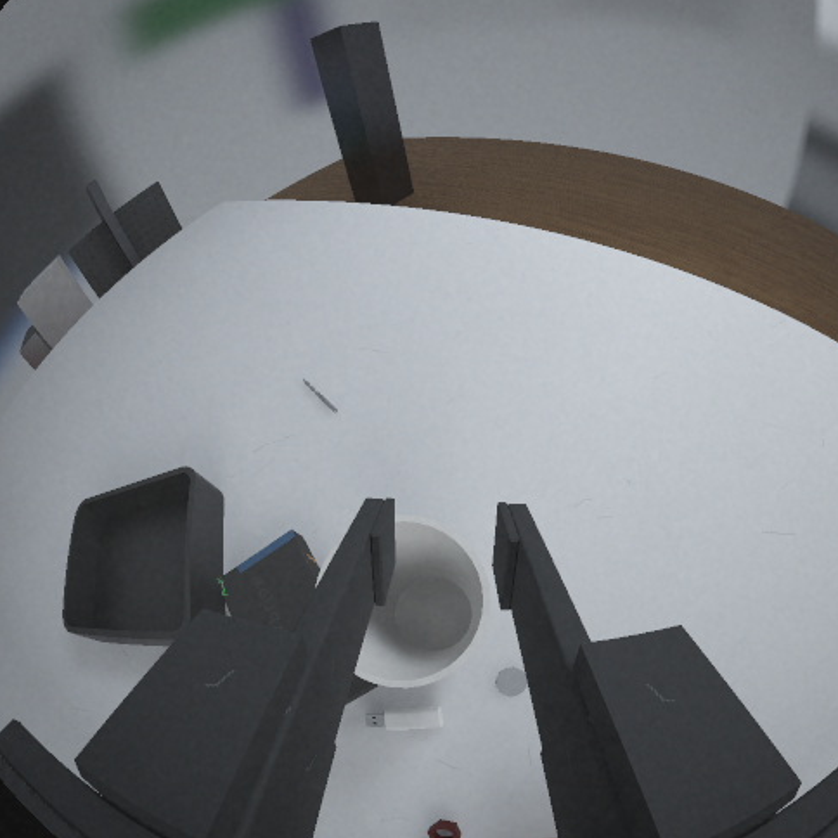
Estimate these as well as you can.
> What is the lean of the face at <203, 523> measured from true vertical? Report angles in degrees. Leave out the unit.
0
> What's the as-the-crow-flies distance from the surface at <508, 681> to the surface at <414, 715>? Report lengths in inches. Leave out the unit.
2.2
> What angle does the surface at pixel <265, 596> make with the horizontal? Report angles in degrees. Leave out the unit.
0
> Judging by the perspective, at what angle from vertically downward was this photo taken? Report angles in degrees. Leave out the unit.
37
